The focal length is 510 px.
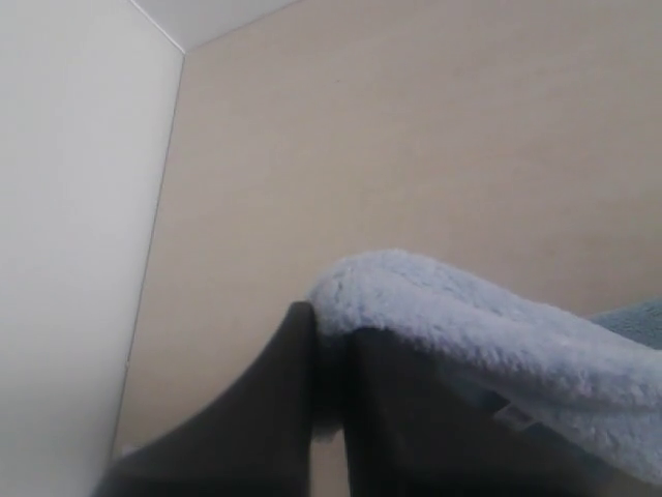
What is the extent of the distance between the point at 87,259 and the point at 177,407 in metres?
0.179

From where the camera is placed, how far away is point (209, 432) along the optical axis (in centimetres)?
6.4

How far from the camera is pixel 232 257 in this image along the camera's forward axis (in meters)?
0.542

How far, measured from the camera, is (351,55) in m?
0.586

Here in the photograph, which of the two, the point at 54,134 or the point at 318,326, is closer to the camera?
the point at 318,326

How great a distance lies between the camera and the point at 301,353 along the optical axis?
9.0cm

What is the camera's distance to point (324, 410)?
0.113 meters

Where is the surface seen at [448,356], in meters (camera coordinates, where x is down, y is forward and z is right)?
(0.030, 0.116, 0.027)

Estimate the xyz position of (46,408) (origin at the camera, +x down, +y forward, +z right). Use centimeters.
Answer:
(16.6, 46.7, -25.7)

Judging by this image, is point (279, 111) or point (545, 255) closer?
point (545, 255)

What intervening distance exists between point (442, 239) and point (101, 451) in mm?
394

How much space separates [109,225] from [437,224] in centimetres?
35.7

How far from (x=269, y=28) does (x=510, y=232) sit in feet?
1.467

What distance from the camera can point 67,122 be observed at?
0.539 m

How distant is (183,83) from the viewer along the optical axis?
72.9cm

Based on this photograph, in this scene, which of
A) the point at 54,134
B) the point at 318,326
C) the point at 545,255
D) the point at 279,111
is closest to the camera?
the point at 318,326

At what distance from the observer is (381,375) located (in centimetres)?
8.2
